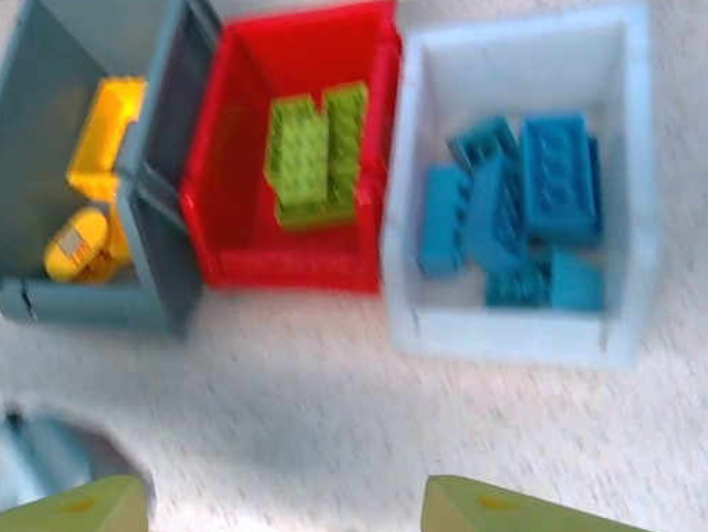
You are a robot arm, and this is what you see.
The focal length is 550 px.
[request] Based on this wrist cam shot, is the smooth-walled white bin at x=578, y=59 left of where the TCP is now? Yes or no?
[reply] No
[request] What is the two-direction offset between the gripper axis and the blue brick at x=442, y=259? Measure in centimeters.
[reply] right by 9.4, down by 4.6
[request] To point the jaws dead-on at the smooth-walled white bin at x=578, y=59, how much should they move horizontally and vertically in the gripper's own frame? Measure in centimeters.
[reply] right by 16.7, up by 5.9
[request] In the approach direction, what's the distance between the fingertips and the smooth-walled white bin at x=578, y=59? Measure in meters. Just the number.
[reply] 0.263
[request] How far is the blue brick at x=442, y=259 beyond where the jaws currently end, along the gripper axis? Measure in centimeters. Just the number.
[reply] 22.3
